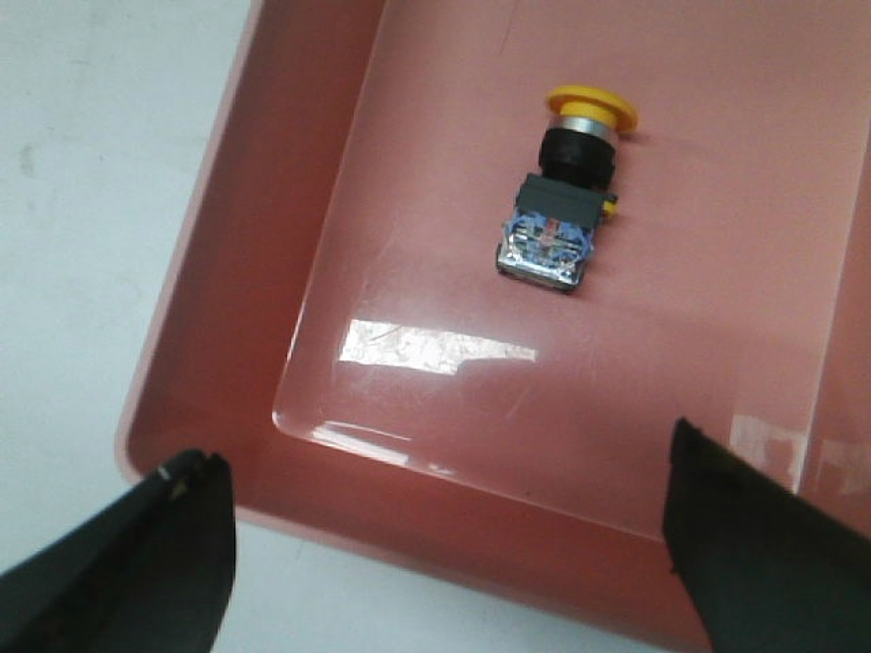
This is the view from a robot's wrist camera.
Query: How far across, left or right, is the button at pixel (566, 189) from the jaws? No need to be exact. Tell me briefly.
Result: 50 mm right or so.
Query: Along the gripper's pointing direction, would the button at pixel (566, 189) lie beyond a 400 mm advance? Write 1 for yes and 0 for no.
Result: 0
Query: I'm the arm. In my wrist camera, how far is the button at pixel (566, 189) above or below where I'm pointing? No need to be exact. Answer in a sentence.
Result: Go 22 mm up.
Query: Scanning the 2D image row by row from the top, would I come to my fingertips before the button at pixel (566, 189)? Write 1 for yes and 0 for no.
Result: 0.
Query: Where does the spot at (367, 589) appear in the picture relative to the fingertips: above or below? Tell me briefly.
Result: The spot at (367, 589) appears below the fingertips in the picture.
